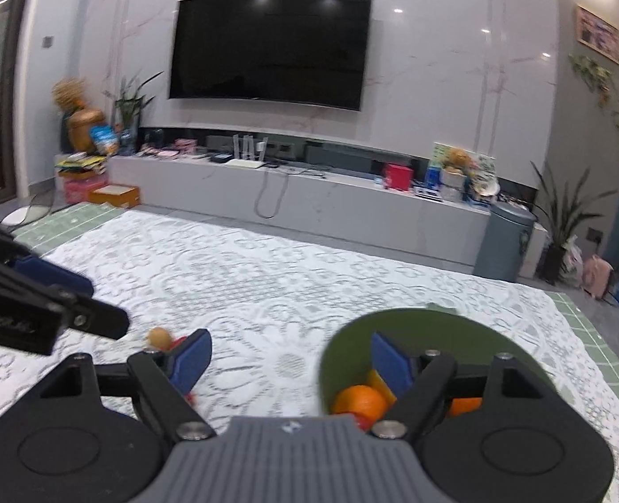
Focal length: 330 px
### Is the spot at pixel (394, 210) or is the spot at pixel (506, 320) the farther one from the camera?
The spot at pixel (394, 210)

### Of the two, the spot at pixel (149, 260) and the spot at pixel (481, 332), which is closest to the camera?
The spot at pixel (481, 332)

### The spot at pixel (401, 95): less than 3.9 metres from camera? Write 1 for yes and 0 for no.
1

